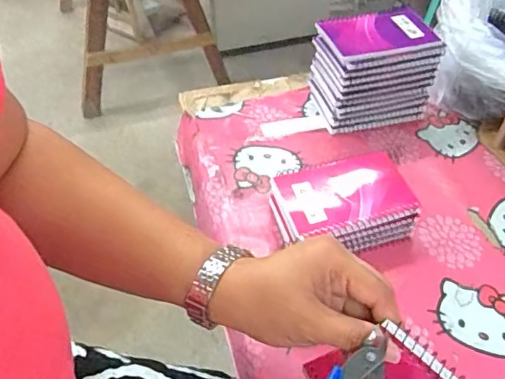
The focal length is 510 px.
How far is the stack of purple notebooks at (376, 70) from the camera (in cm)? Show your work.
Edge pixels: (309, 68), (438, 68)
True span ≈ 16.3 cm
Apparent span = 438 − 309 = 129 px
Depth = focal length × true span / apparent span = 510 × 16.3 / 129 = 64.4 cm
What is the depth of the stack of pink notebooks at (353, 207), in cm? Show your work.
Edge pixels: (276, 226), (412, 191)
True span ≈ 14.6 cm
Apparent span = √((412 − 276)² + (226 − 191)²) = 140 px
Depth = focal length × true span / apparent span = 510 × 14.6 / 140 = 53.2 cm
